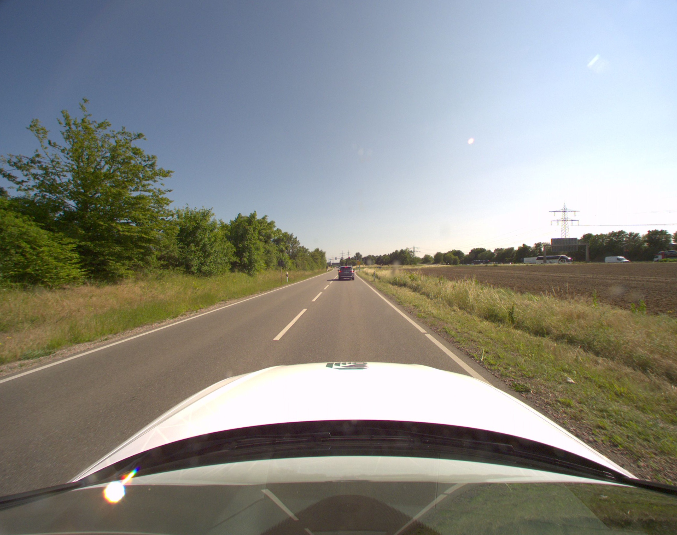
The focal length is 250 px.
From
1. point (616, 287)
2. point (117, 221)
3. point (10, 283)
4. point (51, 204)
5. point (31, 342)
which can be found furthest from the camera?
point (616, 287)

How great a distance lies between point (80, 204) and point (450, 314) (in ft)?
50.6

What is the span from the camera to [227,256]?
20557 millimetres

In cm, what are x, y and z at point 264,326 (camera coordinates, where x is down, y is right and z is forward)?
(154, -204, 652)

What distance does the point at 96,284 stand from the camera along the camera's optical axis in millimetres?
10207

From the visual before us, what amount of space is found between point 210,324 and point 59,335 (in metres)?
2.88

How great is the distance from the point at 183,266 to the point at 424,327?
50.3 ft

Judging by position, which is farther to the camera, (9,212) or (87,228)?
(87,228)

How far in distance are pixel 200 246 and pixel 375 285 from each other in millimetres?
12902

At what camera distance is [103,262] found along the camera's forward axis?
1056 cm

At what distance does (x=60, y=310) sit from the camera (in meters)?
7.43

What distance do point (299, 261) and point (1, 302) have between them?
40.7 meters

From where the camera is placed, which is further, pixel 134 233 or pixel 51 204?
pixel 134 233

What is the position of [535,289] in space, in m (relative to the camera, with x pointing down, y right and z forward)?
(1.39, 11.28, 14.90)

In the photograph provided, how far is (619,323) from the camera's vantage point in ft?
16.9

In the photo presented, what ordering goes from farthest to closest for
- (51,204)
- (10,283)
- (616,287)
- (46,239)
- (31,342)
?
(616,287), (51,204), (46,239), (10,283), (31,342)

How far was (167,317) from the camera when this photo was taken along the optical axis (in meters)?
8.23

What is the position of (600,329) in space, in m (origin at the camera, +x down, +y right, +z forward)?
(1.18, 4.87, 4.79)

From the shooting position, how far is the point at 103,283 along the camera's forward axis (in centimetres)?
1048

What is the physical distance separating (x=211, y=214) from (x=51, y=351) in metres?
14.9

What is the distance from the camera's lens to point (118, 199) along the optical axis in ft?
32.6

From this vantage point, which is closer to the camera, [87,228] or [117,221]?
[87,228]

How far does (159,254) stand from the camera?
43.9 ft
